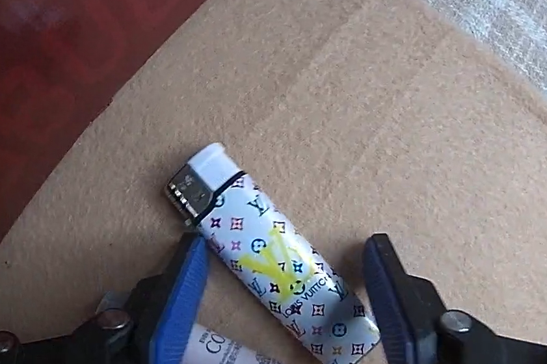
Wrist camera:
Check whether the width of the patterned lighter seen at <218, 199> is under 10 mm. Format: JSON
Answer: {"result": false}
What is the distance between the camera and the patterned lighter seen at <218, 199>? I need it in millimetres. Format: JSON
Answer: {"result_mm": 115}
